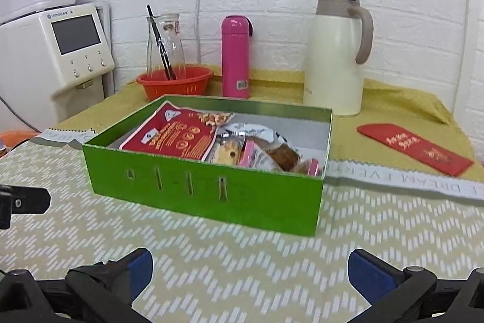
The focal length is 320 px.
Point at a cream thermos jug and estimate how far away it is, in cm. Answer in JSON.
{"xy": [335, 55], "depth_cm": 58.0}
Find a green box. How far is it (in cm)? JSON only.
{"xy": [209, 194], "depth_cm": 31.1}
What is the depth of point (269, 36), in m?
0.710
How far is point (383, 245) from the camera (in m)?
0.290
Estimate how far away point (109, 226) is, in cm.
31.2
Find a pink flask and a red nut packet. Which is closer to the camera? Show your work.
Pink flask: pixel (236, 57), depth: about 67.2 cm
Red nut packet: pixel (175, 135), depth: about 37.9 cm
Compare the depths: 37.9 < 67.2
Closer to the camera: red nut packet
